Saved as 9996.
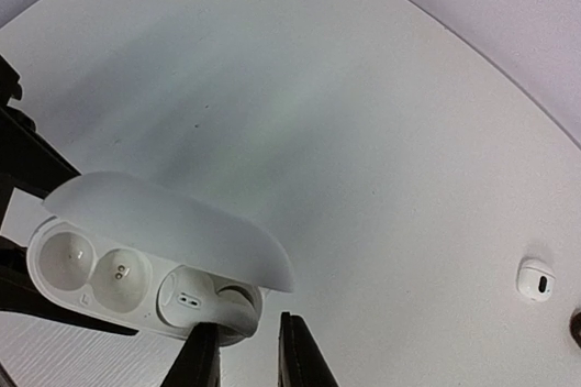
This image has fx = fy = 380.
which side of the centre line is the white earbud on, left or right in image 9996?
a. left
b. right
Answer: a
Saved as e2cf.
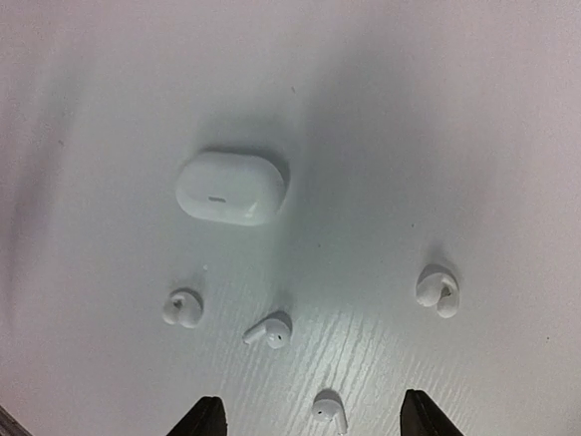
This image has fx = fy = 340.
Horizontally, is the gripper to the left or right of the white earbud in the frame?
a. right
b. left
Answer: b
